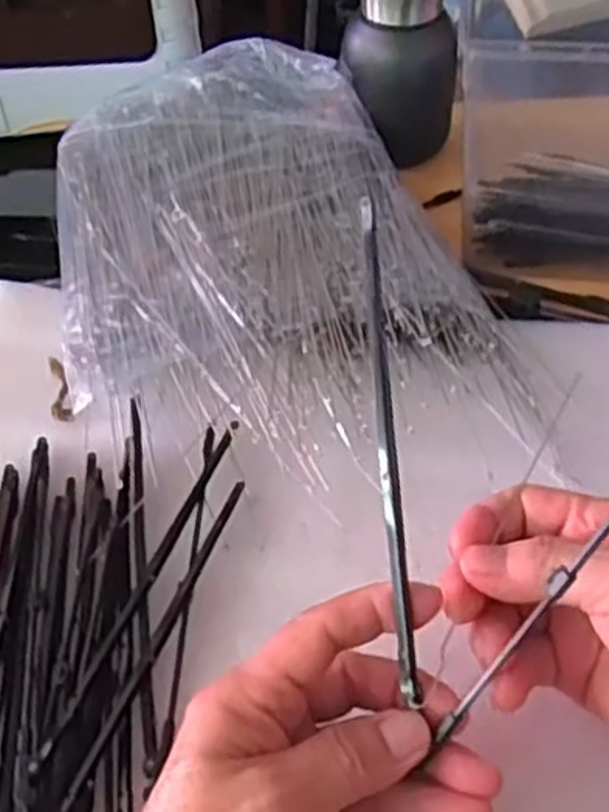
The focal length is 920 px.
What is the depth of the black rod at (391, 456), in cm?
30.1
